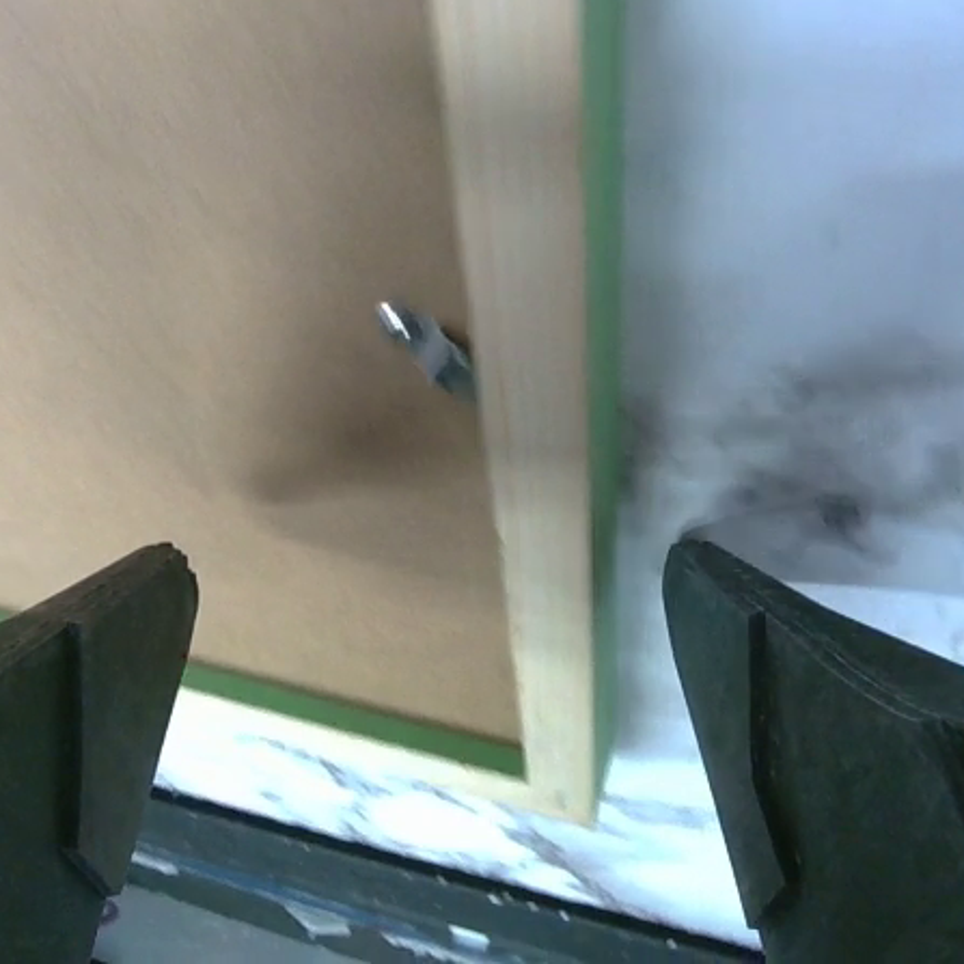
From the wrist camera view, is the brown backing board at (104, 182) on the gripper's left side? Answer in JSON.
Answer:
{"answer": true}
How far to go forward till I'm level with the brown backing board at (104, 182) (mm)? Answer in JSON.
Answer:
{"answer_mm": 33}
